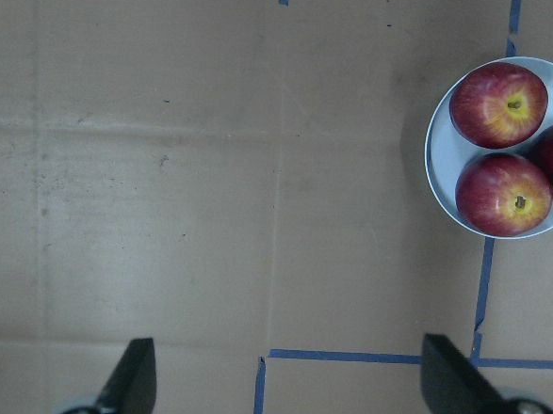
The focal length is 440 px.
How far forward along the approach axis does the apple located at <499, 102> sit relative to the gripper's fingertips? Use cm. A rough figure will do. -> 24 cm
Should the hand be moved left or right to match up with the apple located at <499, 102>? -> Right
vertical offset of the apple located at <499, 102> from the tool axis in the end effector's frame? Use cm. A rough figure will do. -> Up 11 cm
